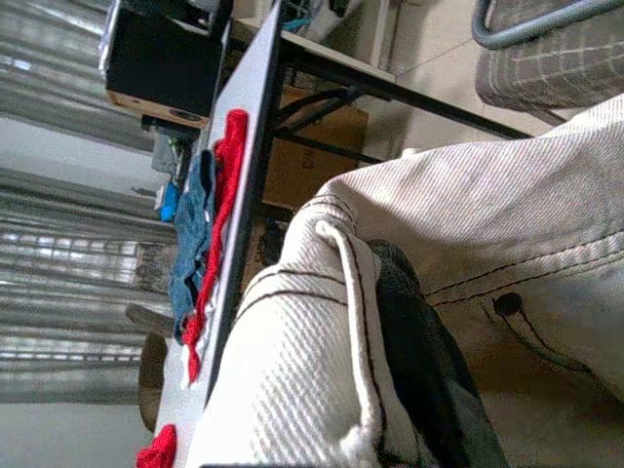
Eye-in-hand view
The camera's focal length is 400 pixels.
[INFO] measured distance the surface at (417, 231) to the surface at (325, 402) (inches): 1.7
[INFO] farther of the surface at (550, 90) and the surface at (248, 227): surface at (248, 227)
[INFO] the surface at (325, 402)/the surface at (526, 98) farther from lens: surface at (526, 98)
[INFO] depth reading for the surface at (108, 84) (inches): 45.5
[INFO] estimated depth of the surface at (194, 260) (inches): 30.2
